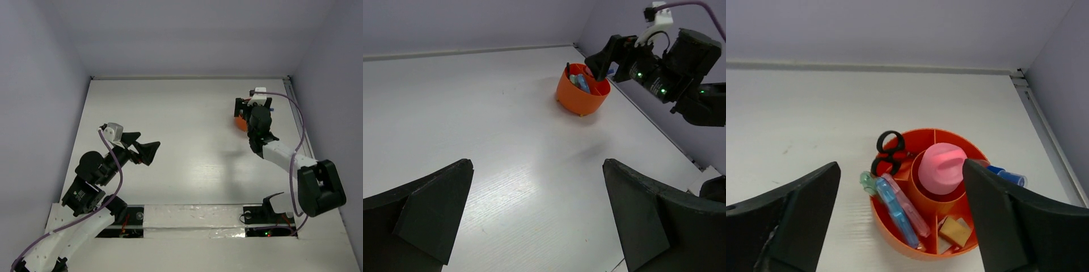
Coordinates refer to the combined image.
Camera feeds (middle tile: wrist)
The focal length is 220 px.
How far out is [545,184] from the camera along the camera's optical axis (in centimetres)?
49.0

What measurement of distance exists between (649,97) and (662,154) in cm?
24.8

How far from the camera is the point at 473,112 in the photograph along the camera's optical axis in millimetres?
544

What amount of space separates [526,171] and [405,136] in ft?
0.849

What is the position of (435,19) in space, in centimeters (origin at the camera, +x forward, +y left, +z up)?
(58.8, 29.6, 32.1)

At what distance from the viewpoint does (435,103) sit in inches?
20.58

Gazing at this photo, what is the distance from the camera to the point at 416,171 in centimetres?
41.2

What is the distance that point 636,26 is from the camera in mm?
793

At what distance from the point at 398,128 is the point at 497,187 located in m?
0.239

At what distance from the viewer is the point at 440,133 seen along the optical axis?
1.568ft

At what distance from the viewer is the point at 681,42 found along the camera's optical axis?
0.341m

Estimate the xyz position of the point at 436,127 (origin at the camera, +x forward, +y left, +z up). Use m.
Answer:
(0.484, 0.239, 0.025)

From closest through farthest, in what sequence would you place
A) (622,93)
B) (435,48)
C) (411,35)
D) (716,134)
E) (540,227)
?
(540,227)
(411,35)
(435,48)
(716,134)
(622,93)

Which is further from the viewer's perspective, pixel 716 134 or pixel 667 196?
pixel 716 134

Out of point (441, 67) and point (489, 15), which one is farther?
point (489, 15)

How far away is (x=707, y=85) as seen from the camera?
38.1cm

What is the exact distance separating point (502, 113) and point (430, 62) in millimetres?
249

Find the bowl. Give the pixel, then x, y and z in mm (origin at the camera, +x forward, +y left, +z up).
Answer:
[582, 97], at (605, -98, 113)
